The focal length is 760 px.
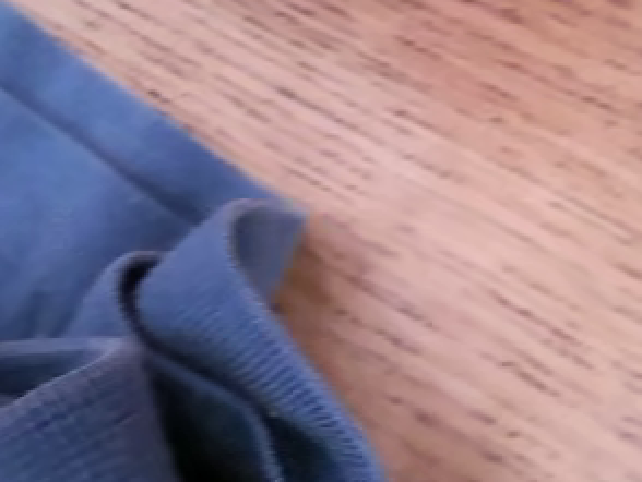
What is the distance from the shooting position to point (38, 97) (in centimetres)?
11.3

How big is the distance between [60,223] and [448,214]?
5.2 centimetres

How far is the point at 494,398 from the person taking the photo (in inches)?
3.34

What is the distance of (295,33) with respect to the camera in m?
0.106

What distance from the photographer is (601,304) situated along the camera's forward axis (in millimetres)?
85

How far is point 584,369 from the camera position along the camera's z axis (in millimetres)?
83

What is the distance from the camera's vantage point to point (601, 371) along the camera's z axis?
0.083m

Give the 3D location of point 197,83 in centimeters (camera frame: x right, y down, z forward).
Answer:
(-1.7, -2.1, 10.7)

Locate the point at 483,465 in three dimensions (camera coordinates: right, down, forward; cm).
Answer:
(1.8, 2.5, 8.3)

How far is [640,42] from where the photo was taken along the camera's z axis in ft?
0.306

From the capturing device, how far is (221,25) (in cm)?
10.9

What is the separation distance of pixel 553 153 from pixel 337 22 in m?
0.035

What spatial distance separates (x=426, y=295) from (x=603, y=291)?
20 mm

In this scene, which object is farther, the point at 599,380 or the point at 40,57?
the point at 40,57

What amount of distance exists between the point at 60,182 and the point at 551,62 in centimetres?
6.7

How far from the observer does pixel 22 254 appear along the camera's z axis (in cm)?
10.4

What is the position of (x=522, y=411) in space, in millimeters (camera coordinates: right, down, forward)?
(23, 19, 83)

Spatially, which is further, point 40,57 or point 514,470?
point 40,57

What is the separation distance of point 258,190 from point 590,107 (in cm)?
4.3

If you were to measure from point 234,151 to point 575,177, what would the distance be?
44 mm
